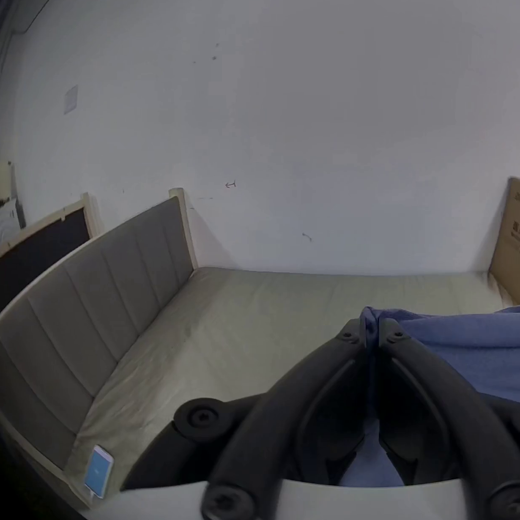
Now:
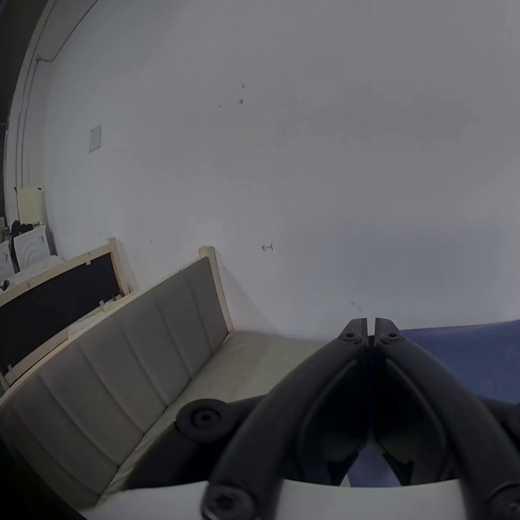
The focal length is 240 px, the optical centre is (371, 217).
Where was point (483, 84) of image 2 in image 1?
[424, 50]
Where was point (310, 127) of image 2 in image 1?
[273, 80]
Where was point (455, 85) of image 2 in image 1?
[400, 49]
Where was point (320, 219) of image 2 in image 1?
[277, 158]
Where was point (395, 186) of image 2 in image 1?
[342, 130]
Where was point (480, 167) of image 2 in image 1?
[417, 118]
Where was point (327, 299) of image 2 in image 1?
[282, 231]
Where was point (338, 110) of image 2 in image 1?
[298, 66]
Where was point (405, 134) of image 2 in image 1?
[352, 88]
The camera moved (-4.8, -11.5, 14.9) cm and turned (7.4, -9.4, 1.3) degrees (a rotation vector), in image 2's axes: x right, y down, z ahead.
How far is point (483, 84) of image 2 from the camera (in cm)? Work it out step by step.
Match in image 1: (424, 50)
Lens distortion: too large to triangulate
Estimated depth ≈ 68.7 cm
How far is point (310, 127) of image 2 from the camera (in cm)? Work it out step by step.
Match in image 1: (273, 80)
Lens distortion: too large to triangulate
Estimated depth ≈ 75.0 cm
